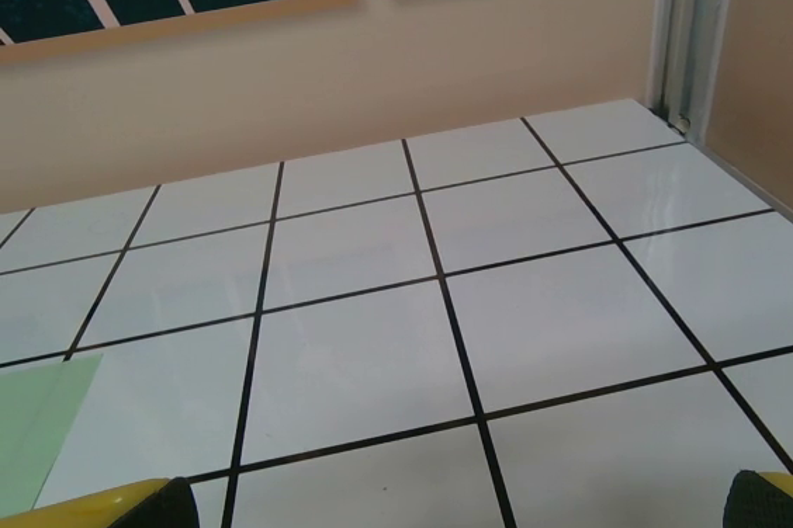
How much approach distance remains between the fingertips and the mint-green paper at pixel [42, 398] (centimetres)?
14.9 centimetres forward.
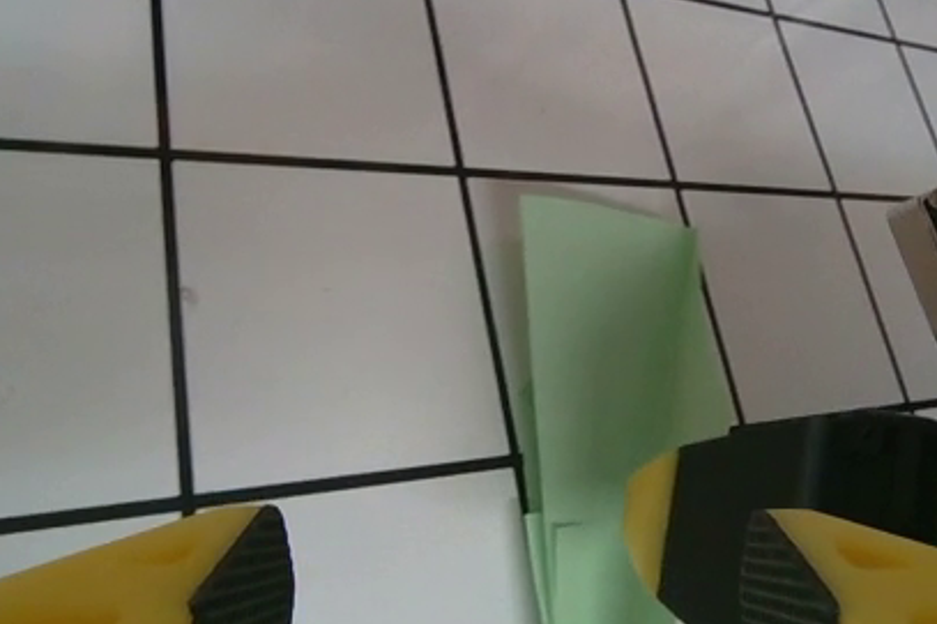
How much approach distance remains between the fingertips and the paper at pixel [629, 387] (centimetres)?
19.0 centimetres forward.
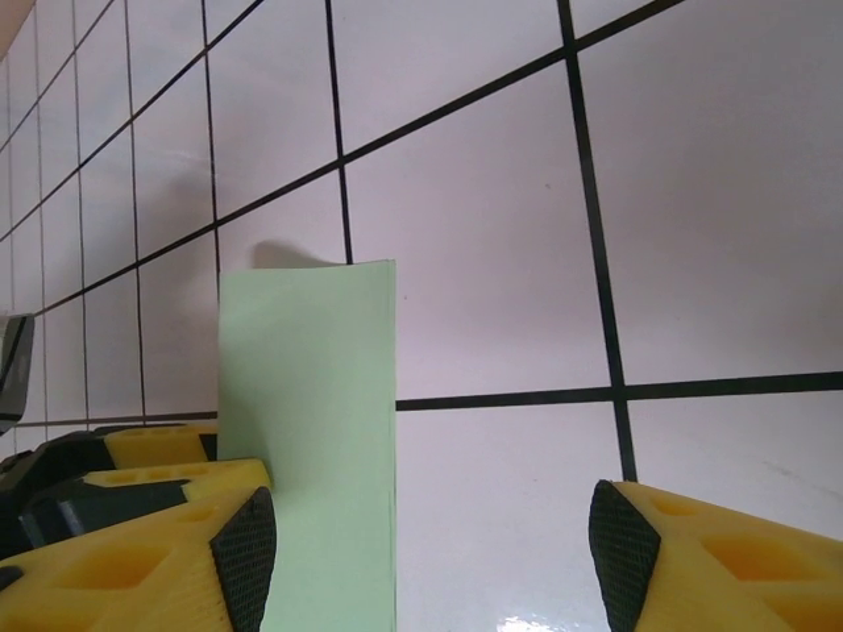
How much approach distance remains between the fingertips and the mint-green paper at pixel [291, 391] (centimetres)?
12.5 centimetres forward.
